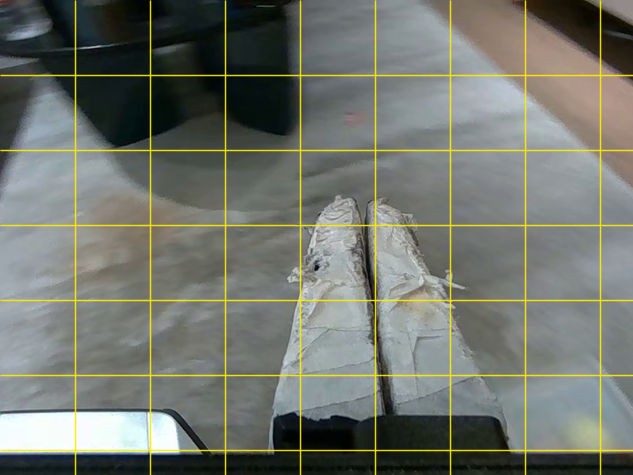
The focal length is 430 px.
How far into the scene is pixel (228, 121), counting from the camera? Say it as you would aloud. One hundred twenty-five centimetres
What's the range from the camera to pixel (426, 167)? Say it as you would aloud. One hundred three centimetres
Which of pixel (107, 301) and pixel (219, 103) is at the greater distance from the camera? Pixel (219, 103)
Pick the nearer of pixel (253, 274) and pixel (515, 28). Pixel (253, 274)
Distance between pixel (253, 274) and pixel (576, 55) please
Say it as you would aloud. One hundred twenty-four centimetres
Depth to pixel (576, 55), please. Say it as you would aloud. One hundred thirty-one centimetres
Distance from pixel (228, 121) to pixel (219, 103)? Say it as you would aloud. Eleven centimetres
